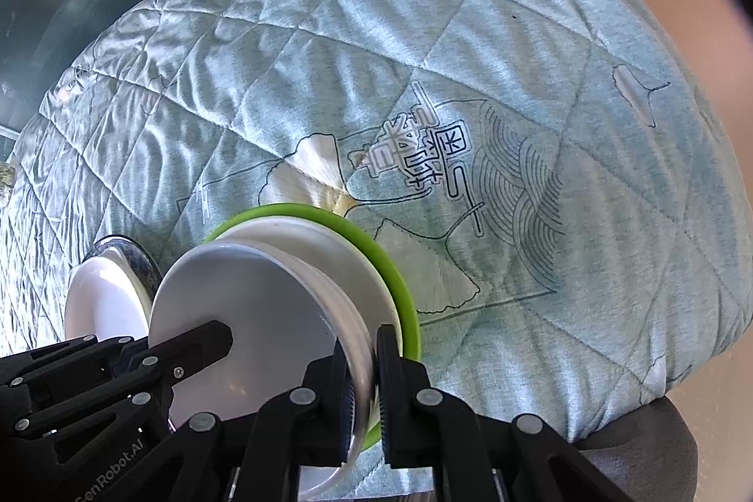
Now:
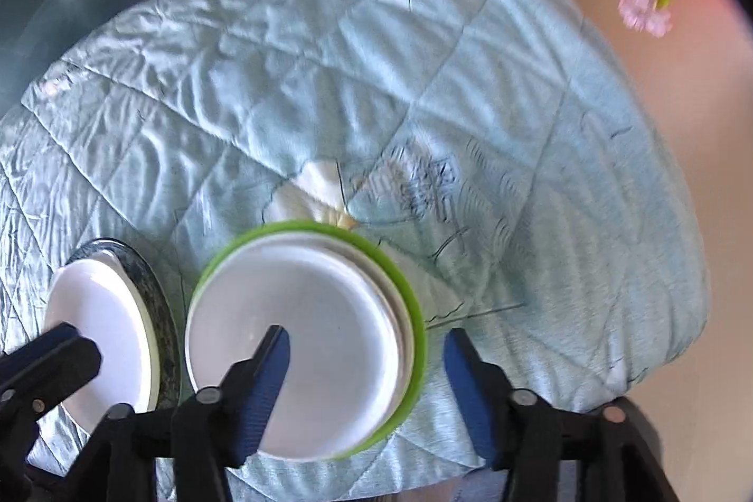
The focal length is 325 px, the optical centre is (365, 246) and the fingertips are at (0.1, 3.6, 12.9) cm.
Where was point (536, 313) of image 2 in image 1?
[565, 302]
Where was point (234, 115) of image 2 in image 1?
[230, 99]
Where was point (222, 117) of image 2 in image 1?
[218, 102]
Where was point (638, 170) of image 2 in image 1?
[681, 133]
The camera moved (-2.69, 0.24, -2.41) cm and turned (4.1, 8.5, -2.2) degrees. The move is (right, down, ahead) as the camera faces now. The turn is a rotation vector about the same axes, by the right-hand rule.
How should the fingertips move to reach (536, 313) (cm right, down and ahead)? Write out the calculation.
Match in image 1: (565, 302)
Lens distortion: too large to triangulate
Estimated depth ≈ 19.3 cm
Right of the camera ≈ 11.4 cm
Down from the camera ≈ 4.5 cm
Offset = (right, down, depth) - fingertips = (11.4, 4.5, 19.3) - (0.1, 3.6, 12.9) = (11.3, 0.9, 6.4) cm
Is that point where the fingertips would close? no
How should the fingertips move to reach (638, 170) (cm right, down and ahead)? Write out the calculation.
Match in image 1: (681, 133)
Lens distortion: too large to triangulate
Estimated depth ≈ 20.0 cm
Right of the camera ≈ 23.5 cm
Down from the camera ≈ -6.5 cm
Offset = (right, down, depth) - fingertips = (23.5, -6.5, 20.0) - (0.1, 3.6, 12.9) = (23.4, -10.1, 7.1) cm
Is that point where the fingertips would close? no
